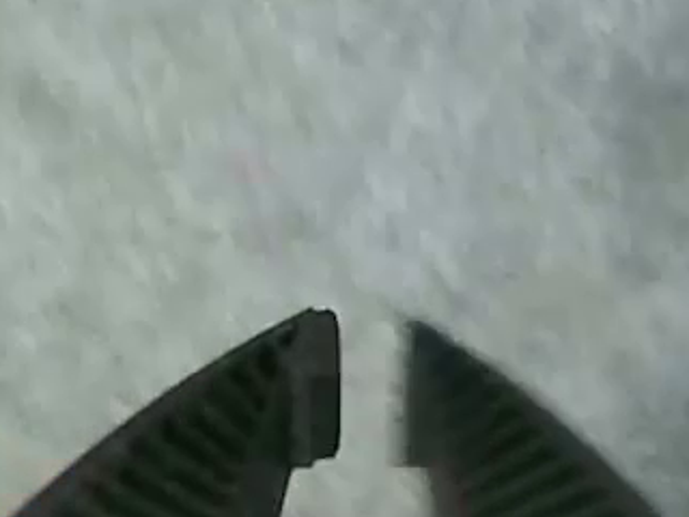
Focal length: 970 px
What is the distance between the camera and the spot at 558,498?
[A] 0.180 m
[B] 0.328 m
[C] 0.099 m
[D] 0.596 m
[C] 0.099 m
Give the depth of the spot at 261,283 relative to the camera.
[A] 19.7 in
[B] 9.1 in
[B] 9.1 in
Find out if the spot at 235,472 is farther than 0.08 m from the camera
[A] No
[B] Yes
[B] Yes
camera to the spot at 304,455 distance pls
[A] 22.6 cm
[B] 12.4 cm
[B] 12.4 cm
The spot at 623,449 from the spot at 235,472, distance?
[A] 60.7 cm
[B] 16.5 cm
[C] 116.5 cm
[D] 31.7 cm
[B] 16.5 cm
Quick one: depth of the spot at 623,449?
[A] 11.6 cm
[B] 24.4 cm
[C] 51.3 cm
[B] 24.4 cm
